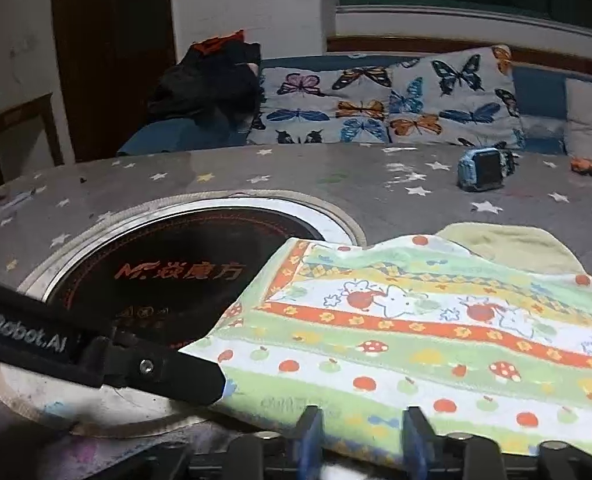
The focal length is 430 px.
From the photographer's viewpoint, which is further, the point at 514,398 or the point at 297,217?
the point at 297,217

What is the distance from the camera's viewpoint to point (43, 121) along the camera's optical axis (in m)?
2.479

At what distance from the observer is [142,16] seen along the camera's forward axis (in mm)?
2152

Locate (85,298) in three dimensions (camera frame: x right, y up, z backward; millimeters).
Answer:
(-167, -39, -311)

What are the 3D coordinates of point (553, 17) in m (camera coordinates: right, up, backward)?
(1.569, 1.549, -2.202)

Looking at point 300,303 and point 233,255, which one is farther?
point 233,255

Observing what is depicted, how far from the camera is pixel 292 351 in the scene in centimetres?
19.2

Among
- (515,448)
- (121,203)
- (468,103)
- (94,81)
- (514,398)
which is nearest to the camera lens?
(515,448)

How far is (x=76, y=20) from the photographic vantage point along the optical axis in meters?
2.210

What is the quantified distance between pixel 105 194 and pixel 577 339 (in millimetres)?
533

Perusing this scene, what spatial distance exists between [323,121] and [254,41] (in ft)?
2.233

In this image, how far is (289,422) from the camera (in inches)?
6.64

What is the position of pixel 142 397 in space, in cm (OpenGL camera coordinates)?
(-8.3, -7.9, -20.9)

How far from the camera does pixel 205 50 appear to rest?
73.89 inches

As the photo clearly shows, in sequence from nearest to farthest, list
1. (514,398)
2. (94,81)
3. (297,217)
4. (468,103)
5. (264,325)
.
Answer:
(514,398), (264,325), (297,217), (468,103), (94,81)

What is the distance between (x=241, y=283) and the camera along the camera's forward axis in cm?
30.6

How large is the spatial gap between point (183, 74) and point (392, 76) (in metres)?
0.888

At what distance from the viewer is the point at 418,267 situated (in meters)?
0.247

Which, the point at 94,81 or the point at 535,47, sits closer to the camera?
the point at 535,47

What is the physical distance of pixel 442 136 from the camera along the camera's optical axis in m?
1.744

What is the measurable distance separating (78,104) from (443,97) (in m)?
2.154

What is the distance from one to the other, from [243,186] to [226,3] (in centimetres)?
195.7

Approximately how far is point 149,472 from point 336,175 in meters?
0.426
